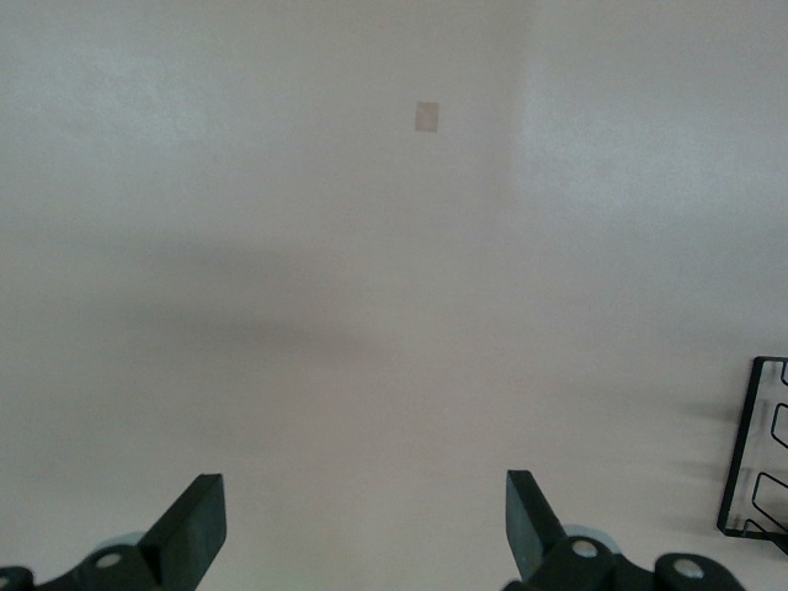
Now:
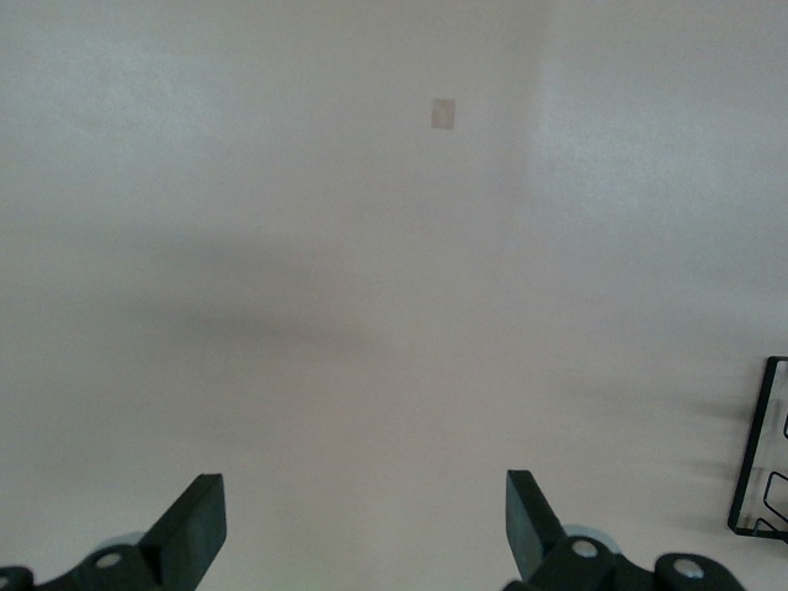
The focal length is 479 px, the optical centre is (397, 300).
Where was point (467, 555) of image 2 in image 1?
[456, 558]
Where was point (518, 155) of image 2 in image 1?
[502, 157]
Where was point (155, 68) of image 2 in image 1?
[141, 73]
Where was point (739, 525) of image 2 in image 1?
[728, 526]
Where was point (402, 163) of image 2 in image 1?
[386, 165]
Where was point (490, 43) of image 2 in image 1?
[473, 47]
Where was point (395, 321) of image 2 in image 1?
[382, 324]
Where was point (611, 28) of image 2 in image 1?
[592, 31]
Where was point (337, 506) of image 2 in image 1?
[326, 509]
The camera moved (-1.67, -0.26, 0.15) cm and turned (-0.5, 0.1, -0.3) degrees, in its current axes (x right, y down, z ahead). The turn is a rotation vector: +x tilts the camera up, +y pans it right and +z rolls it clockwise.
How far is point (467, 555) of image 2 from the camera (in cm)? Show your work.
Match in image 1: (456, 558)
Lens distortion: small
Corrected for the turn = (456, 558) rotated by (0.5, -0.1, 0.3) degrees = (454, 553)
Disparity in x = 454 - 467 = -13 px
Pixels from centre = 454 - 397 = 57 px
Depth = (focal length * move right - pixels from centre * move ahead) / disparity = (479 * (-1.67) - 57 * 0.15) / (-13) = (-799.93 - 8.55) / (-13) = -808.48 / (-13) = 62.2 cm
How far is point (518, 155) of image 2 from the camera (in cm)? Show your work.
Match in image 1: (502, 157)
Lens distortion: small
Corrected for the turn = (502, 157) rotated by (0.5, -0.1, 0.3) degrees = (502, 153)
Disparity in x = 502 - 518 = -16 px
Pixels from centre = 502 - 397 = 105 px
Depth = (focal length * move right - pixels from centre * move ahead) / disparity = (479 * (-1.67) - 105 * 0.15) / (-16) = (-799.93 - 15.75) / (-16) = -815.68 / (-16) = 51.0 cm
